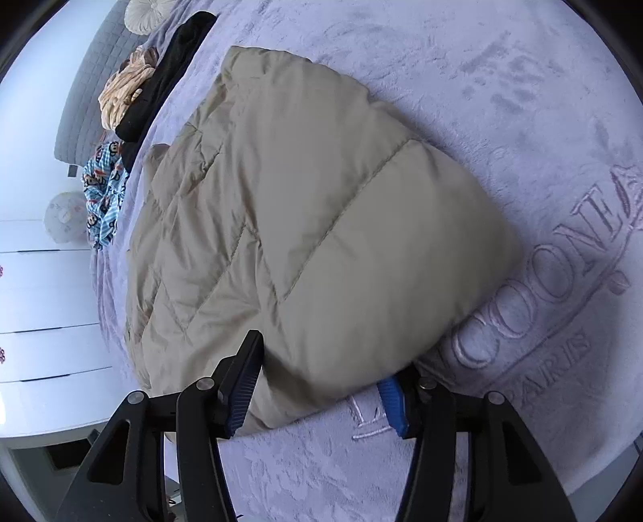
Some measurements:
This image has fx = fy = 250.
| the spot at pixel x=510, y=218 camera distance (cm) | 9.0 |
| the spot at pixel x=209, y=357 distance from lens (cm) | 16.9 |
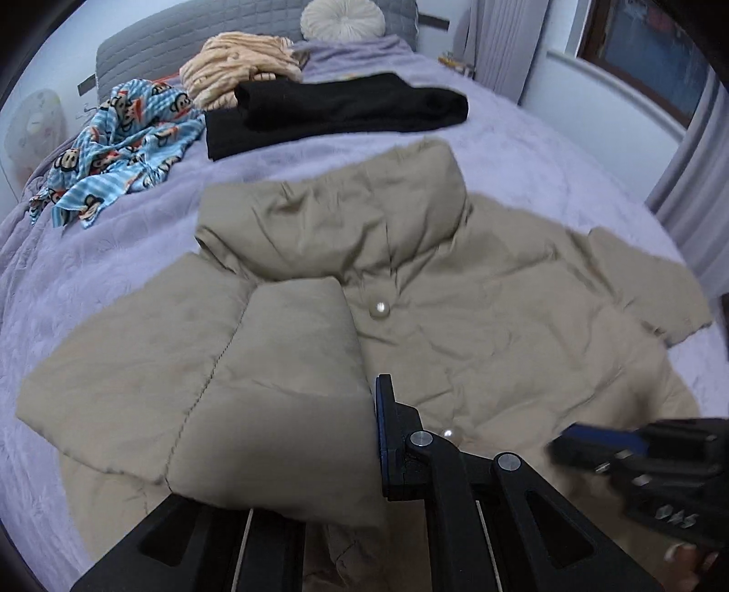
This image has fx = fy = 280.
| the spot at pixel x=341, y=75 camera distance (cm) | 59.3 |
| the spot at pixel x=528, y=364 distance from lens (cm) | 16.6 |
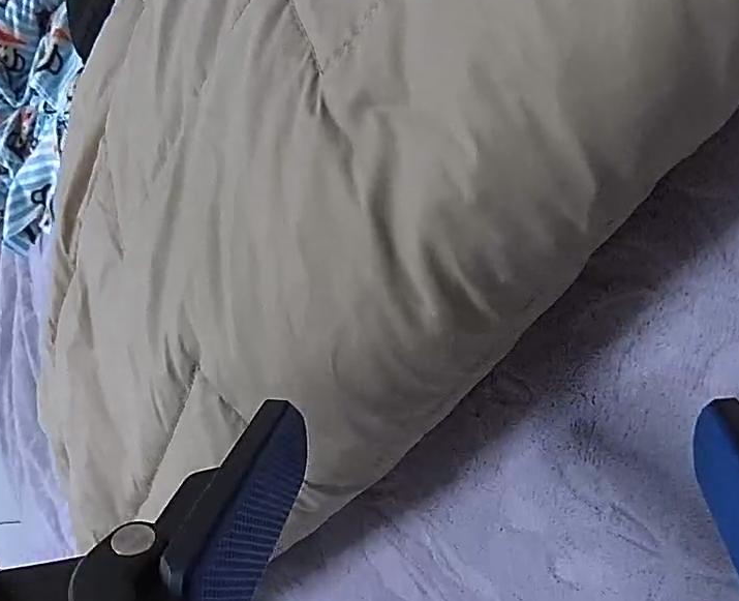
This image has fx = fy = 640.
| the spot at pixel x=273, y=104 camera distance (cm) | 13.9 |
| the spot at pixel x=432, y=136 distance from lens (cm) | 10.6 |
